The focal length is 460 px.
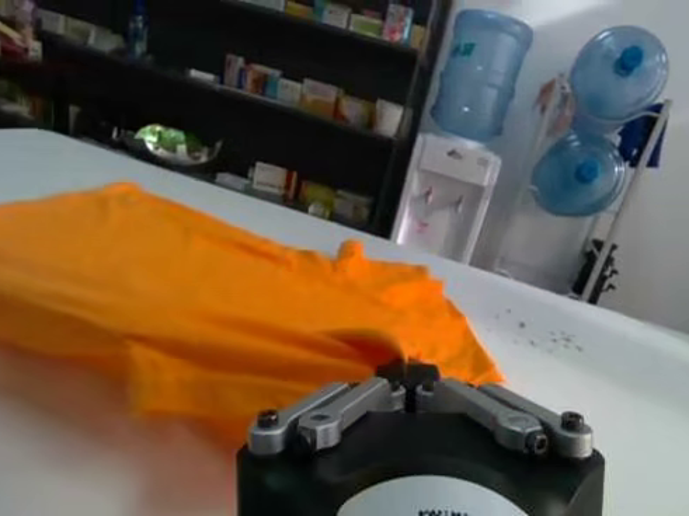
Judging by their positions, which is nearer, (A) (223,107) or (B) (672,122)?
(B) (672,122)

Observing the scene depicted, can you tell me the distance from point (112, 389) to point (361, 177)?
1739 millimetres

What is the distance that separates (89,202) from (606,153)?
4.733 ft

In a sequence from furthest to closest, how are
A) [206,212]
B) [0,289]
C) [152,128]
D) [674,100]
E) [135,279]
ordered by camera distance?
[152,128]
[674,100]
[206,212]
[135,279]
[0,289]

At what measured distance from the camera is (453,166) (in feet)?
4.990

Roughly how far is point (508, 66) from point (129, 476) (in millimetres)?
1559

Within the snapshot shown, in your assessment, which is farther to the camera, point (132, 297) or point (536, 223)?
point (536, 223)

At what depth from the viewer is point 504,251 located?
6.400ft

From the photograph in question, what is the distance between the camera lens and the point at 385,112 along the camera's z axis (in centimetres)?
167.3

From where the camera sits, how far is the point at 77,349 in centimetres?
33.5

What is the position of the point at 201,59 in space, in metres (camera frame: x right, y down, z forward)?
(-0.623, -0.872, 2.071)

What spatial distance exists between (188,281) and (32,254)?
137 millimetres

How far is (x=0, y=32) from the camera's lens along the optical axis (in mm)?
1703

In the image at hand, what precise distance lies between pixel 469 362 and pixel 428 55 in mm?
1615

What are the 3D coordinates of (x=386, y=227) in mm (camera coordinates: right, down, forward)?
(168, -118, 1789)

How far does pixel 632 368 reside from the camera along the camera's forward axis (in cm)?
49.3

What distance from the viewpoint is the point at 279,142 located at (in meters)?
2.048

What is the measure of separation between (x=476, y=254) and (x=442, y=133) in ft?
1.996

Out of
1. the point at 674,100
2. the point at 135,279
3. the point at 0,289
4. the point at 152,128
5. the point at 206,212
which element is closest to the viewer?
the point at 0,289

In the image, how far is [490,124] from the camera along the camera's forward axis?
5.061 ft

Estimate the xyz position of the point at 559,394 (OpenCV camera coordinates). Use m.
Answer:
(0.202, 0.129, 0.415)

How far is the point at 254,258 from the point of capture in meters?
0.544

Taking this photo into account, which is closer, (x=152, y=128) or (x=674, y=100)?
(x=674, y=100)
